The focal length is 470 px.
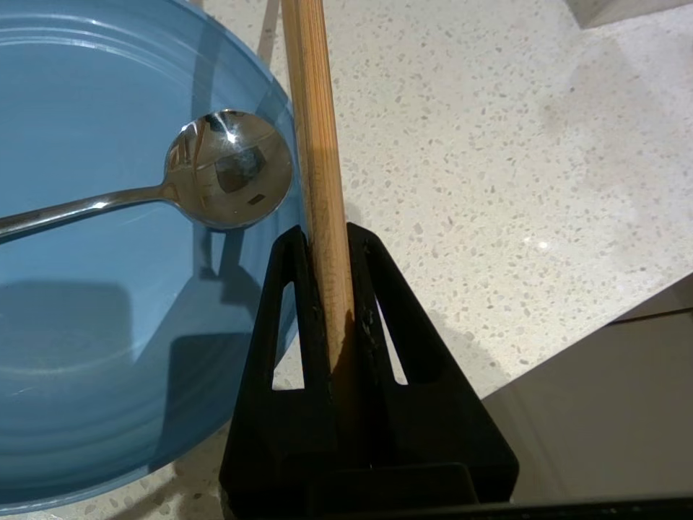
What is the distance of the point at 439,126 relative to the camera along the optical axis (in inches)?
9.98

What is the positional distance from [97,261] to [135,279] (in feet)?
0.053

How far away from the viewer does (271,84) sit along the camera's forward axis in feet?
0.651

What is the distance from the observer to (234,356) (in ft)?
0.583

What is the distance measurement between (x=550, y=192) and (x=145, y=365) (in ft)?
0.718

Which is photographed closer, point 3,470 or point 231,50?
point 3,470

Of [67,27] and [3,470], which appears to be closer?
[3,470]

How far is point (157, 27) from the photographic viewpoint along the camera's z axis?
20.0cm

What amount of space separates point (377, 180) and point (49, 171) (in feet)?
0.482

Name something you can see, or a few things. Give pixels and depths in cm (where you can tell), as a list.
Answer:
- speckled countertop (488,180): 25.2 cm
- light-blue plate (19,347): 16.1 cm
- light-wood chopstick (311,129)
- metal spoon (229,170): 19.0 cm

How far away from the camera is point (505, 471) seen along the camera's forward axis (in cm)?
7.4

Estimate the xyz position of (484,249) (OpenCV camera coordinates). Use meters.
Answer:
(0.067, -0.005, 0.240)

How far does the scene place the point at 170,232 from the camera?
0.190m

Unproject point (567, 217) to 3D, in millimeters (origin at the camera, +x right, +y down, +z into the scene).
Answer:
(115, -23, 260)

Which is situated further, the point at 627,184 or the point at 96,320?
the point at 627,184

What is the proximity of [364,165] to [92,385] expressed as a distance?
15.6cm

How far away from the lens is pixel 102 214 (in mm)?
183

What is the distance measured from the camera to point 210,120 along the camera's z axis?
19.0cm
